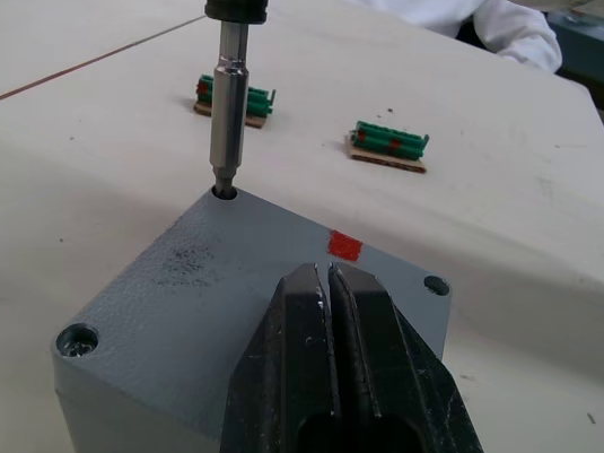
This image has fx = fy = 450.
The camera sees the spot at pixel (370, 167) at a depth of 28.0 cm.
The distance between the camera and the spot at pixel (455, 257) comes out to 23.4 cm.
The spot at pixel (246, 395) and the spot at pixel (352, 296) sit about 2.6 cm from each other.
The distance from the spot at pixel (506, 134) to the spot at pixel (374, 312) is 36.0 cm.
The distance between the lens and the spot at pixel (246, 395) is 6.4 cm.
